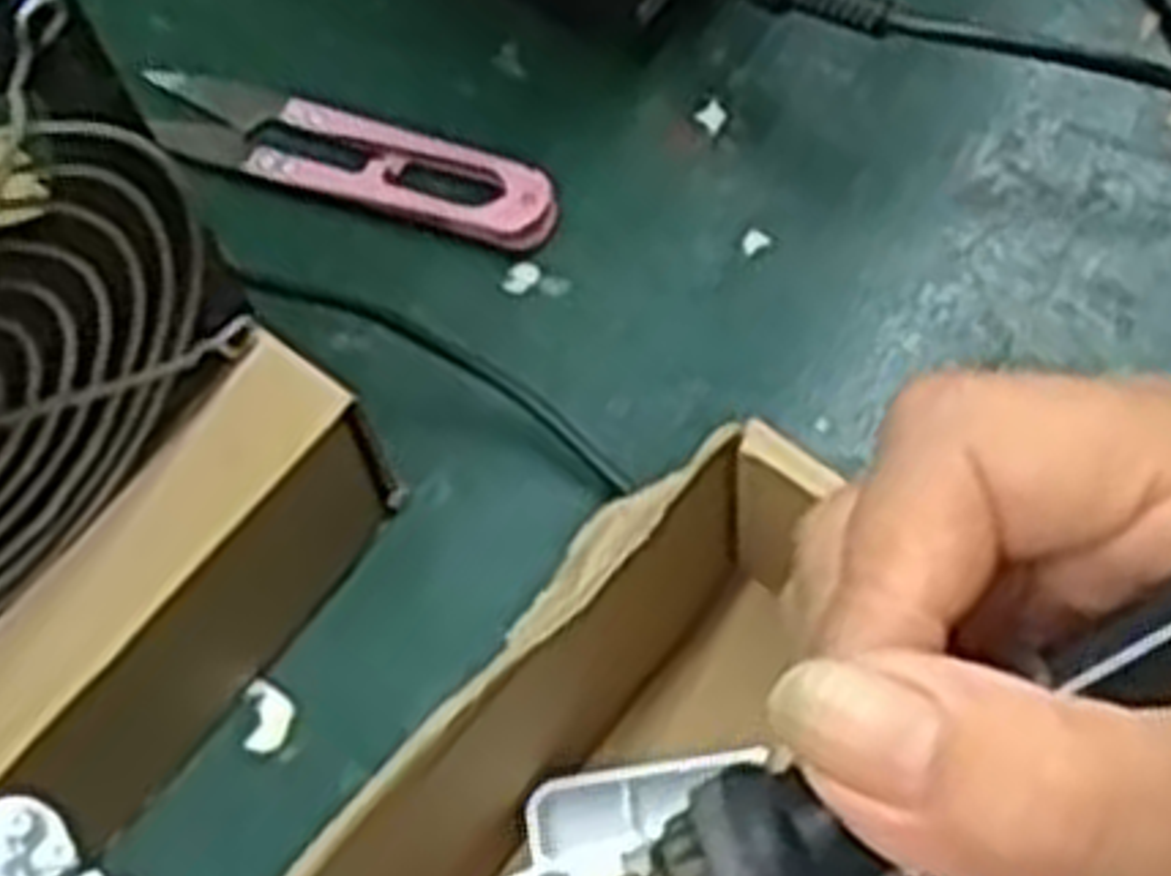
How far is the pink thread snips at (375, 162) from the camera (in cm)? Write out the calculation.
Opposite edges: (144, 82), (557, 200)
Real size ≈ 9.8 cm
Size in the image = √((557 − 144)² + (200 − 82)²) = 430 px
Focal length ≈ 2050 px
Depth = focal length × real size / size in the image = 2050 × 9.8 / 430 = 46.7 cm
